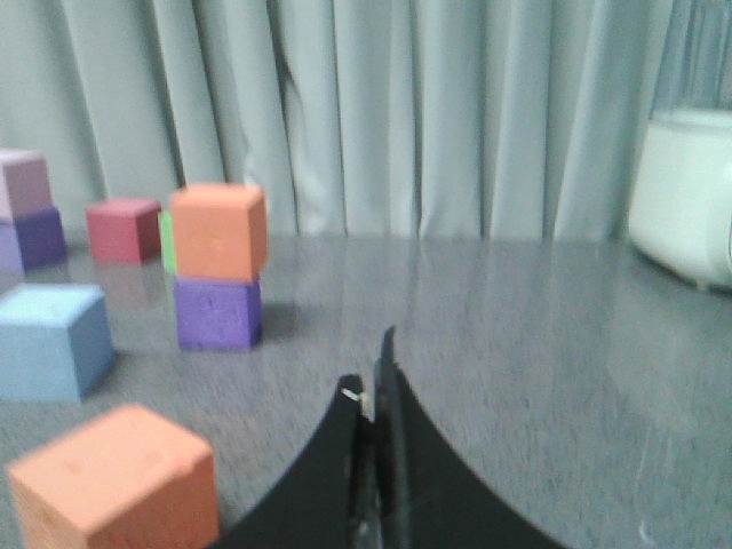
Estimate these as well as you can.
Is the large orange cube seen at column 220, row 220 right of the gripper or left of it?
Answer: From what I can see, left.
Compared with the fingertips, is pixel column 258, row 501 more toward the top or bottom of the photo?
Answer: Pixel column 258, row 501 is closer to the bottom edge than the fingertips.
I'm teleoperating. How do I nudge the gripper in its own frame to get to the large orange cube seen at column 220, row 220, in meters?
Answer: Move the gripper 0.115 meters to the left, 0.052 meters down and 0.318 meters forward.
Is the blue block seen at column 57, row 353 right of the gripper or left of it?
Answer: From what I can see, left.
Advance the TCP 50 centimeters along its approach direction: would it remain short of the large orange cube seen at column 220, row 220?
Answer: no
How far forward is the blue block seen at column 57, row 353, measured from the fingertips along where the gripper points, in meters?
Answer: 0.241 meters ahead.
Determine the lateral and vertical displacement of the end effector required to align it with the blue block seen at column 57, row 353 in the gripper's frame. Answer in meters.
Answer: To line the gripper up with the blue block seen at column 57, row 353 in its own frame, it should move 0.212 meters to the left and 0.124 meters down.
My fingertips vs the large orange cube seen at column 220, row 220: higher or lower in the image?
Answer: The fingertips are lower in the image.
